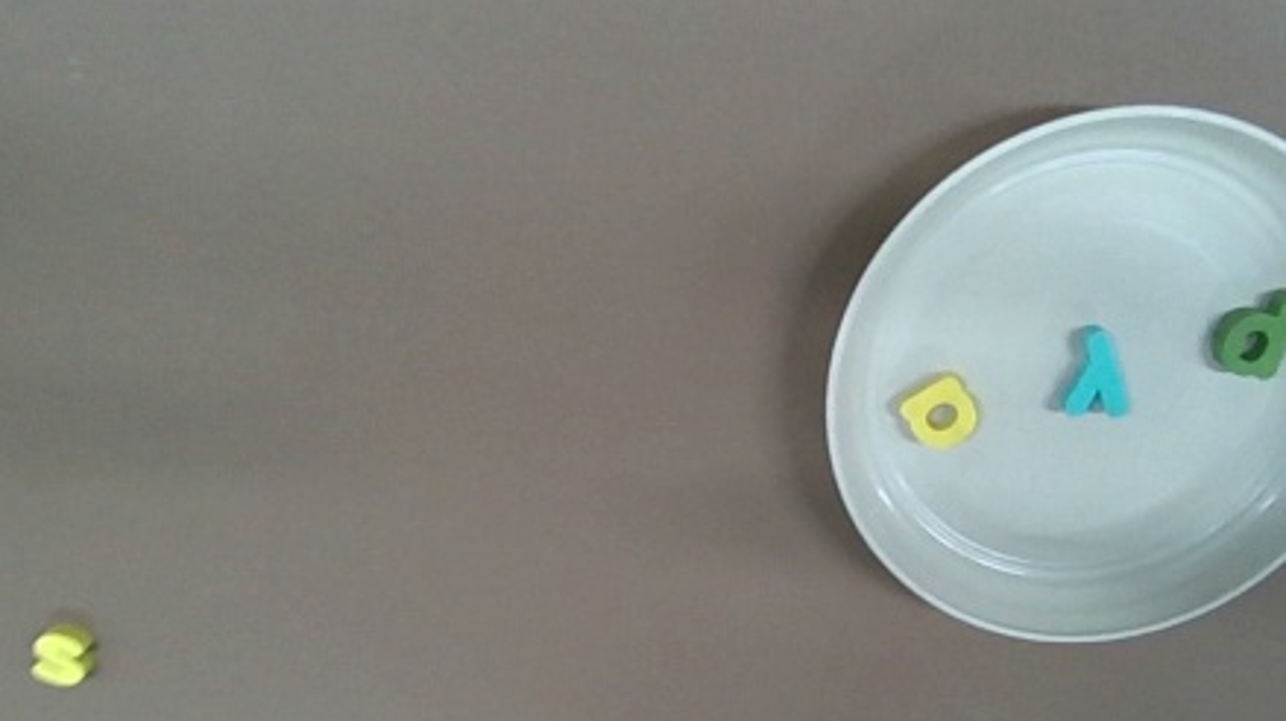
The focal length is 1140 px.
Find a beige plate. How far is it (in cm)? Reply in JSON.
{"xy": [962, 546], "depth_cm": 44.0}
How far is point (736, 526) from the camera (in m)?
0.447
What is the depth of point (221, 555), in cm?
45.1
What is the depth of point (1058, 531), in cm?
44.3
